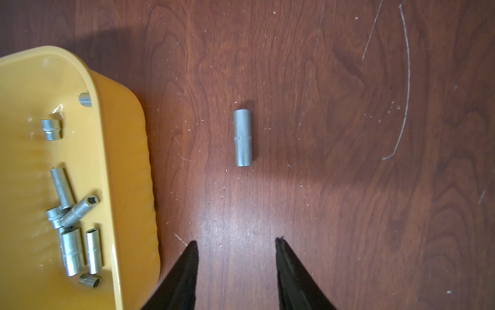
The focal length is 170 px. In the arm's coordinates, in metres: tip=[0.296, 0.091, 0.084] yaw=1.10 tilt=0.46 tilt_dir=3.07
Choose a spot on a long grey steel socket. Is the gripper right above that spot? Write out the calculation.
Long grey steel socket: pixel (243, 138)
Spot straight below the gripper: (256, 205)
Error right in the image ≈ -0.012 m
Error up in the image ≈ 0.060 m
Image right, in the arm's axes = (cos(yaw), sin(yaw)) = (cos(1.10), sin(1.10)) = (0.454, 0.891)
Image up, in the arm's axes = (-sin(yaw), cos(yaw)) = (-0.891, 0.454)
Move = error right * image right + error up * image up = -0.012 * (0.454, 0.891) + 0.060 * (-0.891, 0.454) = (-0.059, 0.017) m
New position = tip + move = (0.296, 0.091) + (-0.059, 0.017) = (0.237, 0.108) m
Distance to move = sqrt((-0.059)^2 + 0.017^2) = 0.061 m
Lined up (within 0.02 m)? 0.061 >= 0.02, so no
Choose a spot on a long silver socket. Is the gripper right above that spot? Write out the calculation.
Long silver socket: pixel (85, 206)
Spot straight below the gripper: (256, 205)
Error right in the image ≈ -0.191 m
Error up in the image ≈ -0.011 m
Image right, in the arm's axes = (cos(yaw), sin(yaw)) = (cos(1.10), sin(1.10)) = (0.454, 0.891)
Image up, in the arm's axes = (-sin(yaw), cos(yaw)) = (-0.891, 0.454)
Move = error right * image right + error up * image up = -0.191 * (0.454, 0.891) + (-0.011) * (-0.891, 0.454) = (-0.077, -0.175) m
New position = tip + move = (0.296, 0.091) + (-0.077, -0.175) = (0.219, -0.084) m
Distance to move = sqrt((-0.077)^2 + (-0.175)^2) = 0.191 m
Lined up (within 0.02 m)? 0.191 >= 0.02, so no
